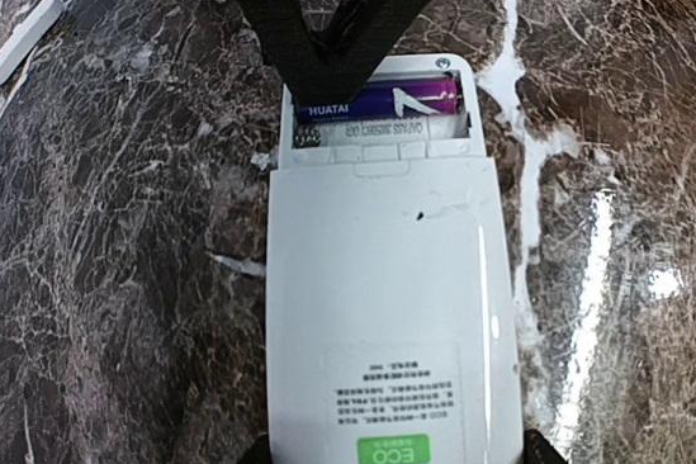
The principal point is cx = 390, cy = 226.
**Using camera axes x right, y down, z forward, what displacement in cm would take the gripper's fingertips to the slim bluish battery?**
[0.2, -8.8, 1.9]

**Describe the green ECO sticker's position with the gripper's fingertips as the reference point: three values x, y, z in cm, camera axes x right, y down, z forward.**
[-0.2, -0.8, -1.1]

